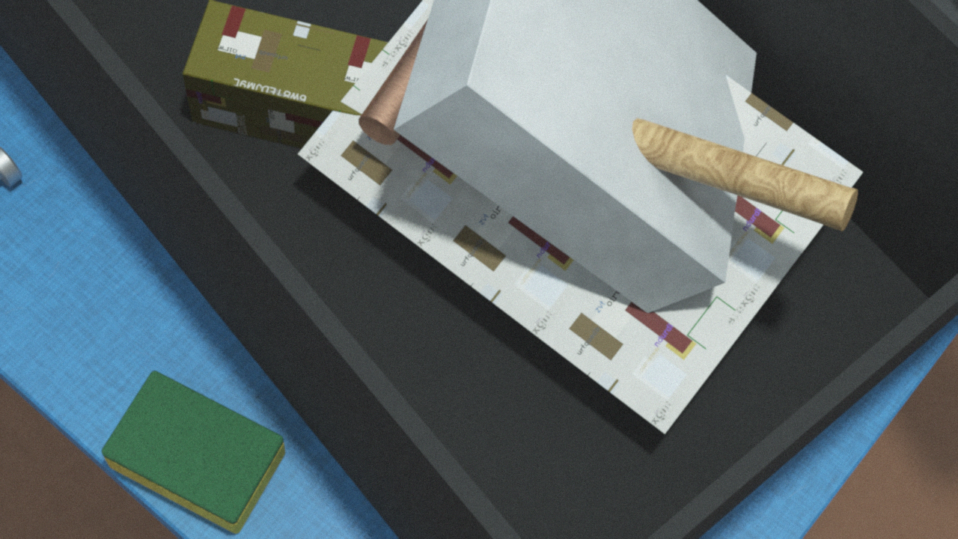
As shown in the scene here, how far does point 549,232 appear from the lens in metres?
0.87

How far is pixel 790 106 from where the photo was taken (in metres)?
1.01

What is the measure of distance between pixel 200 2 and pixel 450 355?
323 millimetres

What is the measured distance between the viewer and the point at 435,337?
97.4 centimetres

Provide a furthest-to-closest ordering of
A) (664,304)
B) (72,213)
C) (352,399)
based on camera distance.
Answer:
(72,213)
(664,304)
(352,399)

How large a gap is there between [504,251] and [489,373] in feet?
0.28

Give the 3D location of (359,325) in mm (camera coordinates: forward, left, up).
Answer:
(973, 79, -37)

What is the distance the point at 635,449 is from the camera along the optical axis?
95.5cm

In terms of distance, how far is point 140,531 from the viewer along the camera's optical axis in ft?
5.61

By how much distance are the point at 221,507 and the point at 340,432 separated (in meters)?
0.09

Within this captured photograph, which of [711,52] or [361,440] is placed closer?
[361,440]

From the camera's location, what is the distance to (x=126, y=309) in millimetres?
968

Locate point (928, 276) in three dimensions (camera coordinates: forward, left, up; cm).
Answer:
(99.8, -30.6, -0.5)

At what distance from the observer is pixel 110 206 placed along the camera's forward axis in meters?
1.00

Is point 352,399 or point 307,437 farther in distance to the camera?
point 307,437

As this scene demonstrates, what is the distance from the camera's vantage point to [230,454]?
0.90 metres

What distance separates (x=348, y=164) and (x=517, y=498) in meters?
0.24

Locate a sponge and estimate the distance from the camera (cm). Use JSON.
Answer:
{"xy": [194, 451], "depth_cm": 90.0}
